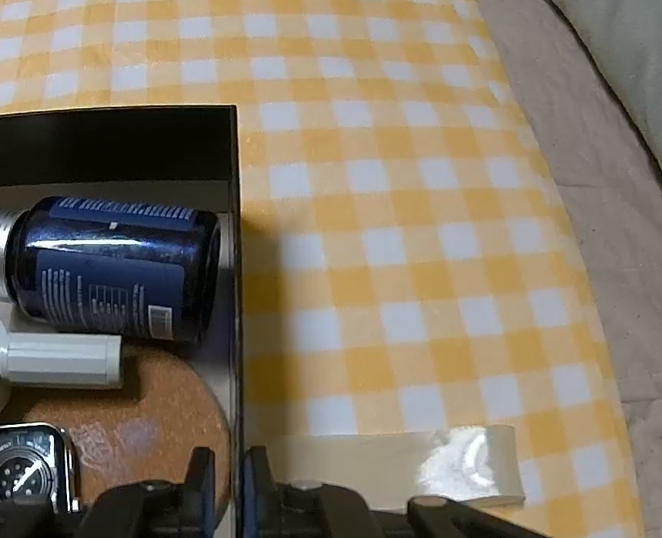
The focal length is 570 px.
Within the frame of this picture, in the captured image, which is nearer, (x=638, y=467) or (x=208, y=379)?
(x=208, y=379)

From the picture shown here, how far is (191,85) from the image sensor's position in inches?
11.62

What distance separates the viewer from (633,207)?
32.4 centimetres

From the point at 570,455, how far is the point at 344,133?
19.3cm

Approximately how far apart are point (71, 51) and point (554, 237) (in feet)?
0.952

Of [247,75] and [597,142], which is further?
[597,142]

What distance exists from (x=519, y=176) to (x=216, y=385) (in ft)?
0.653

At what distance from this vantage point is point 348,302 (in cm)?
25.1

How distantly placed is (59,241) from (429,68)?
244 millimetres

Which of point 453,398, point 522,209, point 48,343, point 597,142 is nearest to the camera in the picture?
point 48,343

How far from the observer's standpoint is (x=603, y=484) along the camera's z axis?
0.229 m

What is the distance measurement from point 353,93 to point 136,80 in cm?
12.0

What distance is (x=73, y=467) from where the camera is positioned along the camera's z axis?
0.180 metres

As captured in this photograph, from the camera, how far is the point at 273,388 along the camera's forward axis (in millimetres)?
226

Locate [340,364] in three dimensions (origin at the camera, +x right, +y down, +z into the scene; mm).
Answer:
(4, 39, 237)

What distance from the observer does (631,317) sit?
28.2cm

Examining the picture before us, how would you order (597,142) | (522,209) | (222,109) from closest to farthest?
(222,109)
(522,209)
(597,142)

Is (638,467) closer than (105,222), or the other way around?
(105,222)

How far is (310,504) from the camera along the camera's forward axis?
0.094 meters

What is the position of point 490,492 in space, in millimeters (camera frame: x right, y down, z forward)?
(67, 87, 212)

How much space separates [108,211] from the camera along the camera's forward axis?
19.6cm

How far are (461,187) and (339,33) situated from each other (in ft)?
0.412

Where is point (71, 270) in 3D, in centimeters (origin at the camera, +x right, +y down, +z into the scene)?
(-9.0, 0.0, 18.6)
